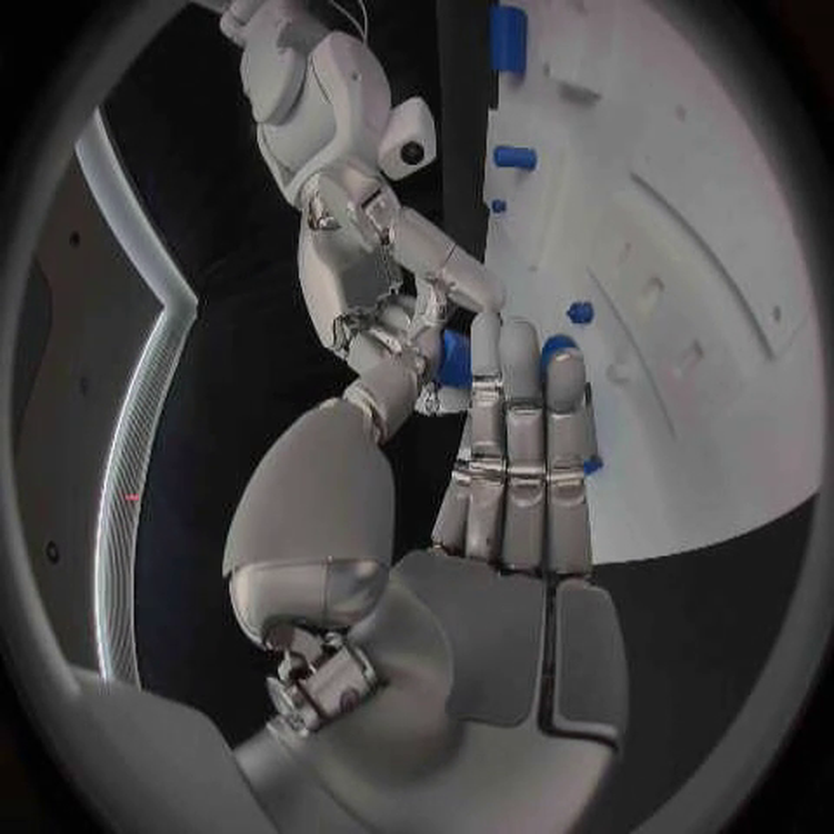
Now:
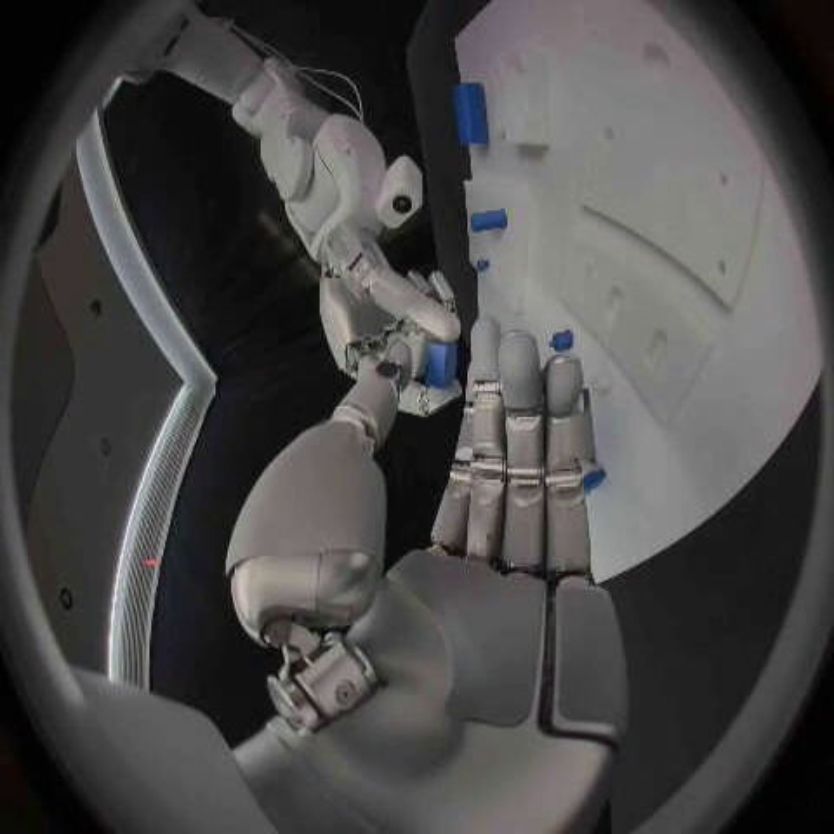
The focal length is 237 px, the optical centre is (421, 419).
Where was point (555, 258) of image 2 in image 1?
[588, 219]
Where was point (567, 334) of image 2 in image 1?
[586, 308]
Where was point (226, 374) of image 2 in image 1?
[209, 297]
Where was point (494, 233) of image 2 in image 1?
[517, 173]
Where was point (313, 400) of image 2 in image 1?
[298, 326]
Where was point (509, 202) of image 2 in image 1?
[542, 143]
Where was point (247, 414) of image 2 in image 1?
[229, 339]
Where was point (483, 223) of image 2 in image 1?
[506, 159]
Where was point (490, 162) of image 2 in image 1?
[524, 94]
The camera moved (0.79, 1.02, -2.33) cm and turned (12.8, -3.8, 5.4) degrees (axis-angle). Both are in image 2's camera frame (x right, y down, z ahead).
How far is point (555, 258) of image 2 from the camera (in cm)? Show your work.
In image 1: (588, 219)
Lens distortion: too large to triangulate
Depth: about 16.3 cm
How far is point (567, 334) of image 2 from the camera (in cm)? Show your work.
In image 1: (586, 308)
Lens distortion: too large to triangulate
Depth: about 17.6 cm
